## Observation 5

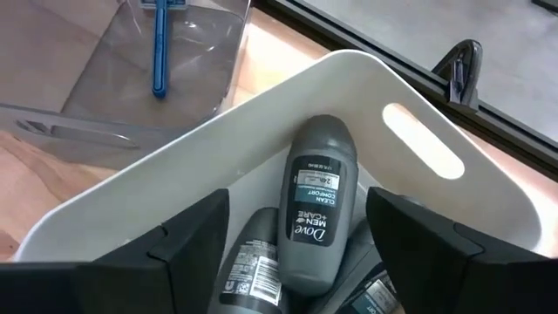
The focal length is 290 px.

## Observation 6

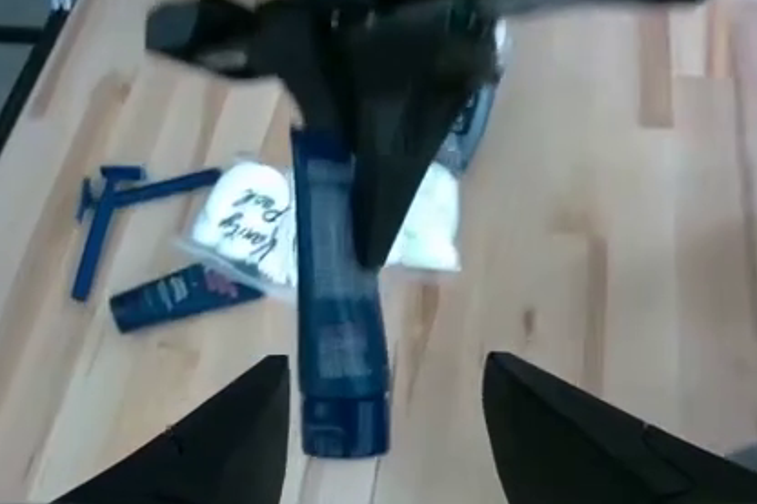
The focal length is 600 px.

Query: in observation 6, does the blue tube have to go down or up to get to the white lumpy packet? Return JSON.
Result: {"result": "up"}
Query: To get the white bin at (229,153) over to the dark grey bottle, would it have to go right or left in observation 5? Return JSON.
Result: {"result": "right"}
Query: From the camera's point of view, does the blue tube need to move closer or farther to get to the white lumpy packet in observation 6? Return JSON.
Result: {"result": "farther"}
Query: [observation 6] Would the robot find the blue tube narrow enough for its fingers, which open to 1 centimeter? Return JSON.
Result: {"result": false}
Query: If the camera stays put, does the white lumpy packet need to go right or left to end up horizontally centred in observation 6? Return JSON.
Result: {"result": "right"}
